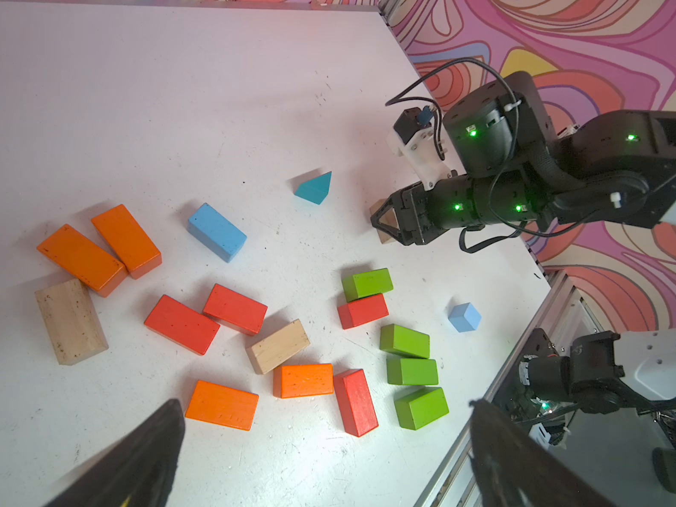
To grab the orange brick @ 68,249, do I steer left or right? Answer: left
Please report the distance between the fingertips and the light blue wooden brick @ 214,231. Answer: ~10 inches
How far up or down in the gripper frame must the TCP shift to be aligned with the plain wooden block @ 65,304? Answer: down 2 inches
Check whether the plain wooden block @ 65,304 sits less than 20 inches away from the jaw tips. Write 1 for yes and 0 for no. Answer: 1
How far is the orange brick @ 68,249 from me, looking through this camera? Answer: ~10 inches
